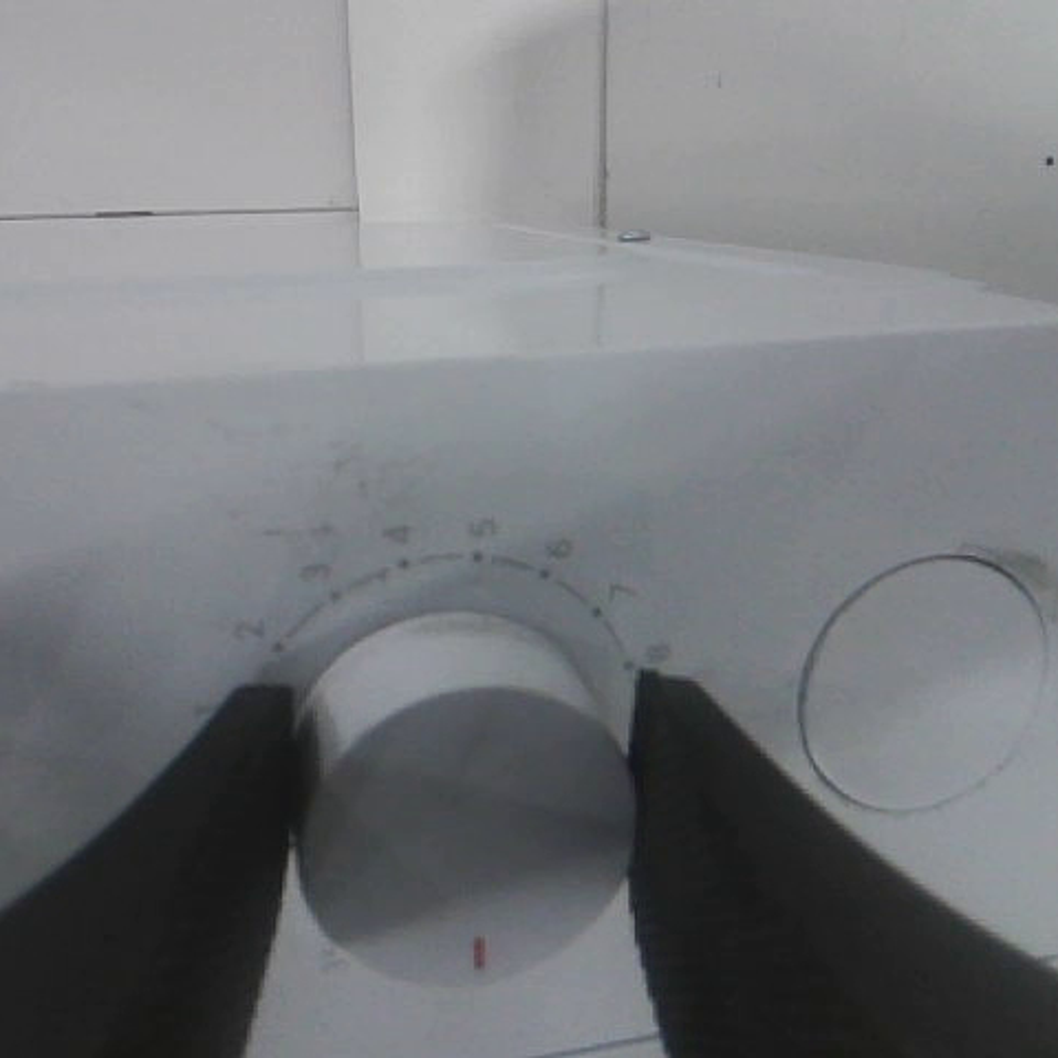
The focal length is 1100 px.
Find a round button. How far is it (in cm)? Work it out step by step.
Pixel: (920, 686)
Edges: (862, 807), (980, 558)
Span in the image = sqrt((980 - 862)**2 + (807 - 558)**2) = 276 px
Physical span ~ 3.6 cm
Distance from the camera = focal length * physical span / span in the image = 1100 * 3.6 / 276 = 14.3 cm
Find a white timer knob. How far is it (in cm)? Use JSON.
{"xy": [452, 847], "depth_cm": 11.5}
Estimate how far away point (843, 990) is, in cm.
6.6
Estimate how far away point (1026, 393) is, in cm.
13.7
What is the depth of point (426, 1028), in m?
0.143
